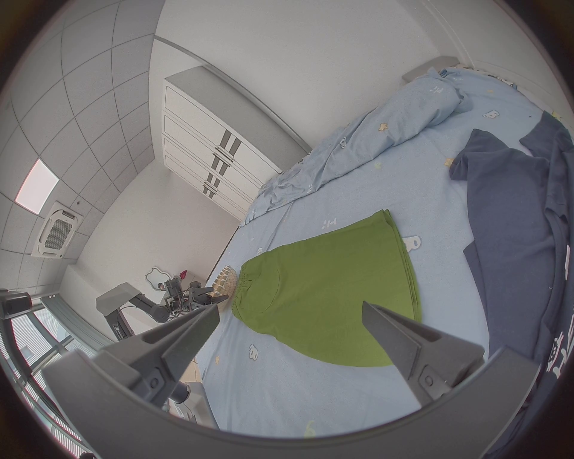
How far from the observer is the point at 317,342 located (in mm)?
210

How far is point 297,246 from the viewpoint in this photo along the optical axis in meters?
0.44

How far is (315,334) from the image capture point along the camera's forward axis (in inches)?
8.77

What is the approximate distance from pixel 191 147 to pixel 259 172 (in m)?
0.93

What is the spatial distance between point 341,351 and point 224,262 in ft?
3.64

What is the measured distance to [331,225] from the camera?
1.388ft

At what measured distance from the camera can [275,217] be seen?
82.8 centimetres

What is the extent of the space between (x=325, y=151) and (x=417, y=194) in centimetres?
50.4

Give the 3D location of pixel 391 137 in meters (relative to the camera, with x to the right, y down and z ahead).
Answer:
(0.316, -0.282, 0.370)

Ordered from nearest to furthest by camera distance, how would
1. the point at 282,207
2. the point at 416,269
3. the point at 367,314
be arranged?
the point at 367,314, the point at 416,269, the point at 282,207

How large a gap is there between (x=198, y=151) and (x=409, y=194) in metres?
2.03

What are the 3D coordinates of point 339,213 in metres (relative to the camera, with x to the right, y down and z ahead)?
(0.149, -0.048, 0.425)

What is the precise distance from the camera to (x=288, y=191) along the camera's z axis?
0.80 metres

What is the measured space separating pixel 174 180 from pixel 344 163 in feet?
13.15

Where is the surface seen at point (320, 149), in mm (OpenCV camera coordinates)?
(170, -409, 726)

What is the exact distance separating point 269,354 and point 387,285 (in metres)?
0.29

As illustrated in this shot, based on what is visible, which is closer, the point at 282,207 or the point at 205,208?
the point at 282,207

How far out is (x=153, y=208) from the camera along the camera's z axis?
2828mm

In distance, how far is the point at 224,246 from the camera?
11.529 ft

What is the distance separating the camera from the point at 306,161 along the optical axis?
0.81 m

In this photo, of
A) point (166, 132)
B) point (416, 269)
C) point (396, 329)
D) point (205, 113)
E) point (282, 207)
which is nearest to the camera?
point (396, 329)

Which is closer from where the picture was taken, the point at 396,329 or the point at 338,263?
the point at 396,329
